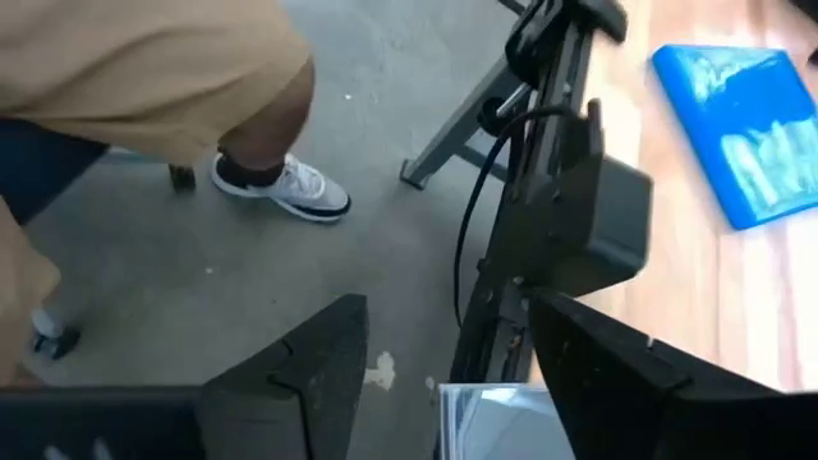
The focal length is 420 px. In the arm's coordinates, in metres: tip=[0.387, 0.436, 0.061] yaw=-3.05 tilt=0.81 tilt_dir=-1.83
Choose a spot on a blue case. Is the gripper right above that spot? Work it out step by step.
Blue case: at (736, 91)
Where the gripper would land: (389, 333)
Error right in the picture ≈ 0.239 m
Error up in the picture ≈ 0.174 m
Picture right, in the arm's axes = (cos(yaw), sin(yaw)) = (cos(-3.05), sin(-3.05)) = (-0.996, -0.091)
Picture up, in the arm's axes = (-sin(yaw), cos(yaw)) = (0.091, -0.996)
Move = error right * picture right + error up * picture up = 0.239 * (-0.996, -0.091) + 0.174 * (0.091, -0.996) = (-0.222, -0.195) m
New position = tip + move = (0.387, 0.436) + (-0.222, -0.195) = (0.165, 0.241) m
Distance to move = sqrt((-0.222)^2 + (-0.195)^2) = 0.295 m
Lined up (within 0.02 m)? 0.295 >= 0.02, so no
